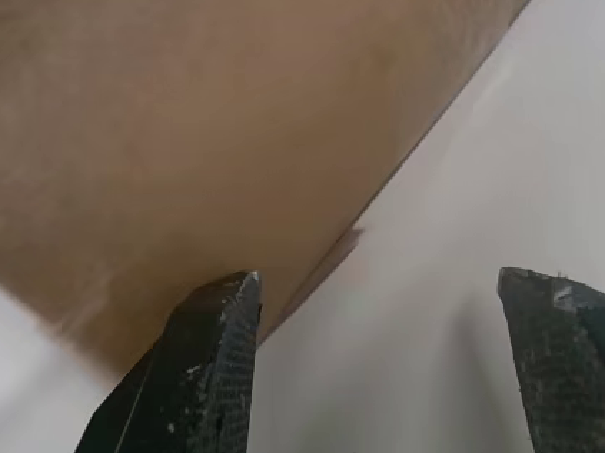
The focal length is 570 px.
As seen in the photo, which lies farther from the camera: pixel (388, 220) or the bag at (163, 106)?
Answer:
pixel (388, 220)
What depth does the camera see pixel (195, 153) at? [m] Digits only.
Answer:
0.090
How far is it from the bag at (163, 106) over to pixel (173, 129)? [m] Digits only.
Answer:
0.004
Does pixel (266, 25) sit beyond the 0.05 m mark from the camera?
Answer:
yep
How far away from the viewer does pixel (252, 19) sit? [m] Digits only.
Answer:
0.091
